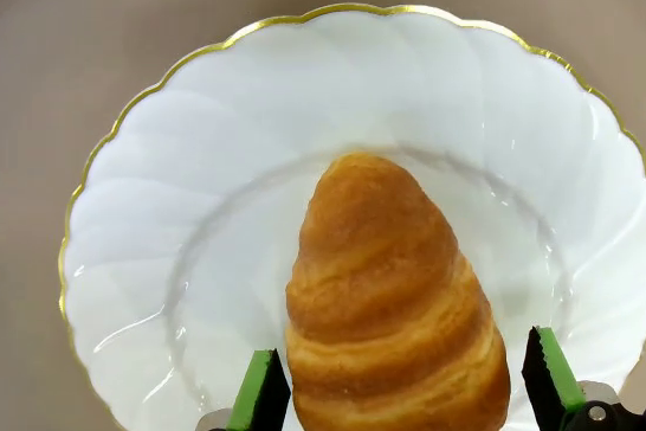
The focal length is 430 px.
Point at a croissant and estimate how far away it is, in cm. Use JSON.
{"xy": [395, 348], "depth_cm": 10.7}
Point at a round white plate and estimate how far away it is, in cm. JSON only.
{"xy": [187, 206], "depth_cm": 11.5}
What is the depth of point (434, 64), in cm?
10.1
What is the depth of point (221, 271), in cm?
12.7
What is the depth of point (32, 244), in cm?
12.5
